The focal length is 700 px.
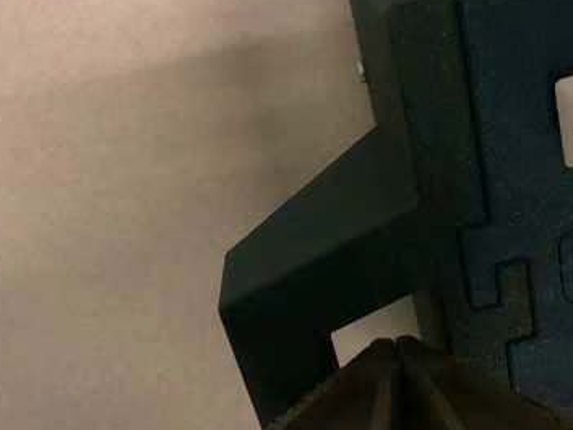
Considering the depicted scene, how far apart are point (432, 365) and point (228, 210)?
0.113 meters

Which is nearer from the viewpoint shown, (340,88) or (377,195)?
(377,195)

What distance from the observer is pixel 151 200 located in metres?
0.202

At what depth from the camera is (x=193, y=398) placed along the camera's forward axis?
23.2cm

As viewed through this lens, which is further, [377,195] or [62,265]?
[62,265]

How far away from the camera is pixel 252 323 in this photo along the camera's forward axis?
4.58 inches

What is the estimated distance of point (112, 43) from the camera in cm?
18.3

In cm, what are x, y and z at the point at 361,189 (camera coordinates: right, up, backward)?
(1.3, 0.4, -11.8)

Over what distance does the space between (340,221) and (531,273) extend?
0.033 metres

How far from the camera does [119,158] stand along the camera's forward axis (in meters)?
0.197

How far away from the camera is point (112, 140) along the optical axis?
0.638ft

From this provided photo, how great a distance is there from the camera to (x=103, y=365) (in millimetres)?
226

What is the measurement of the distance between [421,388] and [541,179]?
0.038 m

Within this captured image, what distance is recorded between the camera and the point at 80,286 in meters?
0.214

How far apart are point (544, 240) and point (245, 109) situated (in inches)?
3.97

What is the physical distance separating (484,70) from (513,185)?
0.063 ft

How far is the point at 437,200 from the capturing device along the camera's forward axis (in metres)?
0.107

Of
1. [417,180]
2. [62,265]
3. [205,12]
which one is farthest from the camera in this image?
[62,265]

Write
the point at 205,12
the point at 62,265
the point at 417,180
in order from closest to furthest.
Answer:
the point at 417,180, the point at 205,12, the point at 62,265

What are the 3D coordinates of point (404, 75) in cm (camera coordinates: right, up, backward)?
(1.7, 2.0, -9.8)

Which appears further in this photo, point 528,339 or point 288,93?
point 288,93

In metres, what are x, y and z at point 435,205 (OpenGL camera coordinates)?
(0.023, 0.001, -0.107)
